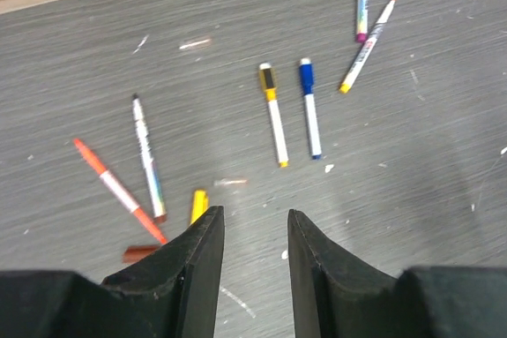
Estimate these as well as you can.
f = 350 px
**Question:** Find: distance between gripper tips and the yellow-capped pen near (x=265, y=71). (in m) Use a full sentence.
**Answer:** The straight-line distance between the gripper tips and the yellow-capped pen near (x=265, y=71) is 0.253 m.

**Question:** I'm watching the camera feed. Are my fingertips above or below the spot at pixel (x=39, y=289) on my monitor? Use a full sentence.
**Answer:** The fingertips appear above the spot at pixel (x=39, y=289) in the photo.

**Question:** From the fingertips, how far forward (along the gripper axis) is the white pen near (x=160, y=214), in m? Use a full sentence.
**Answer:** To be level with the white pen near (x=160, y=214), the gripper must still advance 0.107 m.

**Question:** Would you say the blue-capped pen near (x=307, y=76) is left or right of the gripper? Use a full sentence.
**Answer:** Compared with the jaws, the blue-capped pen near (x=307, y=76) is off to the right.

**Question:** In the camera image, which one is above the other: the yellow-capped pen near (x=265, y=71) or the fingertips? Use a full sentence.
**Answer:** The yellow-capped pen near (x=265, y=71) appears above the fingertips in the camera image.

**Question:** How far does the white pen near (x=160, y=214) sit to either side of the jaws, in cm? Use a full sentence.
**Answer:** Laterally, the white pen near (x=160, y=214) lies away from the gripper tips by 9.8 cm left.

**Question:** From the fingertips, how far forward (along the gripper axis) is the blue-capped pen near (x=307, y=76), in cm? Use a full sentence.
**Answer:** Along the gripper's pointing direction, the blue-capped pen near (x=307, y=76) lies ahead of the fingertips by 23.8 cm.

